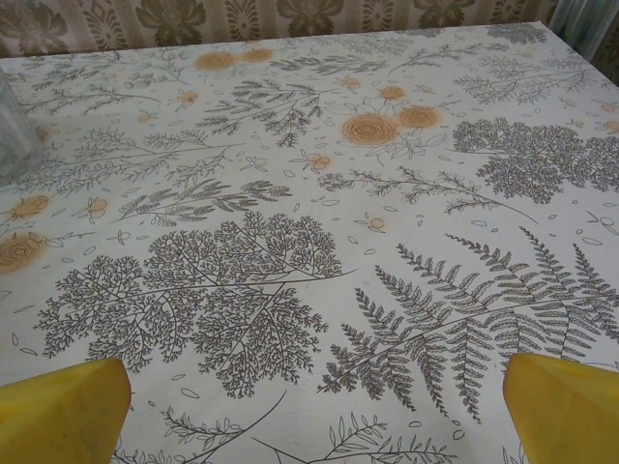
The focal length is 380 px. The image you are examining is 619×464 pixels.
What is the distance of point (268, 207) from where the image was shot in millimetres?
232

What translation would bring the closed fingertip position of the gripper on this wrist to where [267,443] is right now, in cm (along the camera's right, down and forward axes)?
(-1.9, 4.8, 5.5)

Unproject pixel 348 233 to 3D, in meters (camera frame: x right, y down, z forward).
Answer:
(0.021, 0.001, 0.217)

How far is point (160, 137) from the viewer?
0.28 meters

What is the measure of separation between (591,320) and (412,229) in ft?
0.31

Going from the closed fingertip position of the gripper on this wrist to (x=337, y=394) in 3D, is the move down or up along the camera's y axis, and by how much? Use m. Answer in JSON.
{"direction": "down", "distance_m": 0.033}

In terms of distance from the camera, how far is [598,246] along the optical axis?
0.672ft

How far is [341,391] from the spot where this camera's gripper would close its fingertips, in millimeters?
75

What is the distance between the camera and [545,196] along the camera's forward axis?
23.0 centimetres

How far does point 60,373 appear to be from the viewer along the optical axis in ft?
0.27

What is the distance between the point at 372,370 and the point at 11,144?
0.869 ft

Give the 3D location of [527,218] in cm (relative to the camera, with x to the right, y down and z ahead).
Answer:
(12.6, -0.7, 21.9)

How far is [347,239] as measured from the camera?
214 millimetres

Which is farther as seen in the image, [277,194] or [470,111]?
[470,111]

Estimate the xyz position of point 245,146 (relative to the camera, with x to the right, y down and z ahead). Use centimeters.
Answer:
(-4.8, -6.1, 27.2)

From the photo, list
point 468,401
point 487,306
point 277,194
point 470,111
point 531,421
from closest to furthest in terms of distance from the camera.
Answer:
point 531,421, point 468,401, point 487,306, point 277,194, point 470,111

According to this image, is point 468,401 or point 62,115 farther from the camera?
point 62,115

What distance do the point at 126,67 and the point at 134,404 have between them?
1.061 ft

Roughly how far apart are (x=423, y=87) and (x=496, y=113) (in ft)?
0.21

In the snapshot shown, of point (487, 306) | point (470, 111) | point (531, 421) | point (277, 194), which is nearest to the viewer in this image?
point (531, 421)

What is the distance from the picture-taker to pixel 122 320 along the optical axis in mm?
185

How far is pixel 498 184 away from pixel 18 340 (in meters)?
0.28

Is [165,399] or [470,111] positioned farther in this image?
[470,111]

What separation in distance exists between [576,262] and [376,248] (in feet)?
0.35

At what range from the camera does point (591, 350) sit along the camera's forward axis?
0.549 feet

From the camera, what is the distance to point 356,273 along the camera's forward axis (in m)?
0.20

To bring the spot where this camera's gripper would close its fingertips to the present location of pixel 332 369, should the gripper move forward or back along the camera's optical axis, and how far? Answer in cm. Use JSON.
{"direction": "forward", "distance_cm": 7.3}
